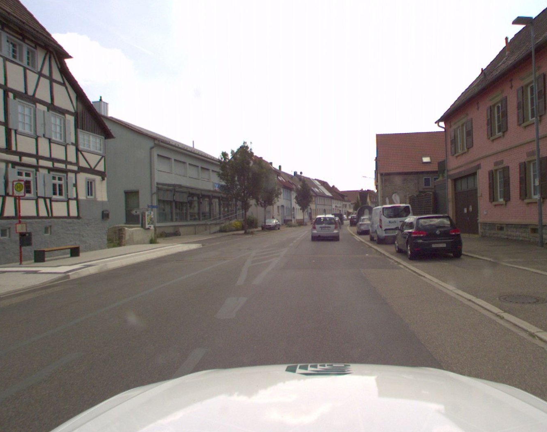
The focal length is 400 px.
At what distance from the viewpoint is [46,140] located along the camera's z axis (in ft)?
58.1

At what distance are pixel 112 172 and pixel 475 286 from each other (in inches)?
1273

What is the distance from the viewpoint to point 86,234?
20365 millimetres

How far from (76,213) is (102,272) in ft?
23.4

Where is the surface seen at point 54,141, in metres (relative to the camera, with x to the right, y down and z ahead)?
(-9.34, -3.20, 18.22)

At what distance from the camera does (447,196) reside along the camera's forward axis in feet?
79.4

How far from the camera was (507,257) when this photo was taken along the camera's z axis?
11530 mm

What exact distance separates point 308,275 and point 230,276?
6.59 feet

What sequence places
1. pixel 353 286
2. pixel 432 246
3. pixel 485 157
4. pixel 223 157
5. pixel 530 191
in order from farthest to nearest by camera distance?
1. pixel 223 157
2. pixel 485 157
3. pixel 530 191
4. pixel 432 246
5. pixel 353 286

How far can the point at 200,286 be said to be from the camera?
896cm

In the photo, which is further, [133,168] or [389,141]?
[389,141]

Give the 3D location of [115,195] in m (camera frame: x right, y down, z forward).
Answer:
(-12.97, -1.70, 34.75)

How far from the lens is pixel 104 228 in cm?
2180

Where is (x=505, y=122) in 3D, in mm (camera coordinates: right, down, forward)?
(10482, -4148, 16851)

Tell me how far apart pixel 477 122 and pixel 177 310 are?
62.8ft

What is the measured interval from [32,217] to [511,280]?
675 inches

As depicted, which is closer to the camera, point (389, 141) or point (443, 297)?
point (443, 297)

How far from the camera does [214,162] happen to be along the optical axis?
4560 centimetres

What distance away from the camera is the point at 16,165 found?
1610 centimetres

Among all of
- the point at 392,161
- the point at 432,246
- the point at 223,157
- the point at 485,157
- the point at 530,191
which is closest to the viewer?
the point at 432,246

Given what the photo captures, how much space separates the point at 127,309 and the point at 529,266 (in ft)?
31.3

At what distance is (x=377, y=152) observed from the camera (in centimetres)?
5483

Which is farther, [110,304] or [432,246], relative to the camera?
[432,246]
